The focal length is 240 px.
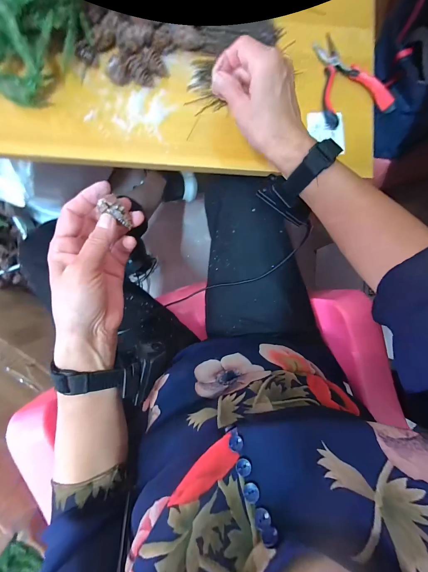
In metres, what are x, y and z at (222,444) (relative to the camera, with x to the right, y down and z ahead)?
(0.007, 0.130, 0.199)

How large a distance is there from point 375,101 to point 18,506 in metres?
0.780

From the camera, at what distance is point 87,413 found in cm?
23.8

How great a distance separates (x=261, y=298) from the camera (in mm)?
394

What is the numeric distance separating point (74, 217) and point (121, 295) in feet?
0.280

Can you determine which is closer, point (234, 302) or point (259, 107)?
point (259, 107)

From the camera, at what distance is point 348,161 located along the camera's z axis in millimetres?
356

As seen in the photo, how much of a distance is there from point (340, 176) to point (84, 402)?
0.331 metres

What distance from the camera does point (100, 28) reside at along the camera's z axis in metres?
0.303

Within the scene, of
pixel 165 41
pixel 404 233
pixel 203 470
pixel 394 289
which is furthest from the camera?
pixel 165 41

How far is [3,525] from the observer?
343 millimetres

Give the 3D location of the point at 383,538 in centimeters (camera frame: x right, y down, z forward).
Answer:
(10.1, 15.1, 14.4)

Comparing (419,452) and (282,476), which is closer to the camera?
(419,452)

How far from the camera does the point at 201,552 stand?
0.523 ft

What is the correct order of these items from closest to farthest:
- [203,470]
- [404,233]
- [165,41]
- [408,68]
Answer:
[203,470], [404,233], [165,41], [408,68]

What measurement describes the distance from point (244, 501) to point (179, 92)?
448 millimetres

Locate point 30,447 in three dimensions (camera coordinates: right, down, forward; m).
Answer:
(-0.234, 0.206, 0.309)

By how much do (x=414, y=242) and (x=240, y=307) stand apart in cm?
24.4

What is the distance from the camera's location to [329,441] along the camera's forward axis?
0.632 ft

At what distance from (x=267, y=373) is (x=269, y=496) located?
0.132 meters

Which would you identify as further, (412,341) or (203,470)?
(412,341)

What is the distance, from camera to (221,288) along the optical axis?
16.55 inches

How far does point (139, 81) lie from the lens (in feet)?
1.024
